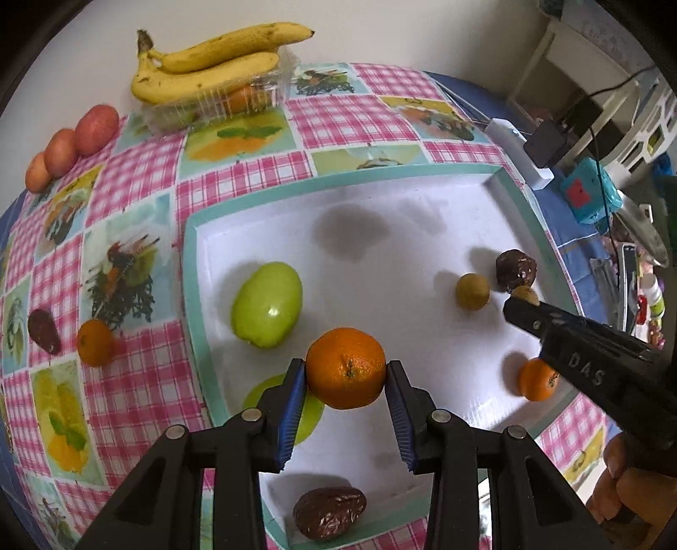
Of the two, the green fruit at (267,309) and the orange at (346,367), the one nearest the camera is the orange.
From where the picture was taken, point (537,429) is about fourteen centimetres away.
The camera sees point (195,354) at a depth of thirteen centimetres.
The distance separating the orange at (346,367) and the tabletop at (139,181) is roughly twenty-six centimetres.
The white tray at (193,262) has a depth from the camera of fifteen centimetres.
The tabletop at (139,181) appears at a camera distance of eighteen centimetres.
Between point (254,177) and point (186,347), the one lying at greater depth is point (254,177).
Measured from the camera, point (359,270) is eighteen centimetres away.
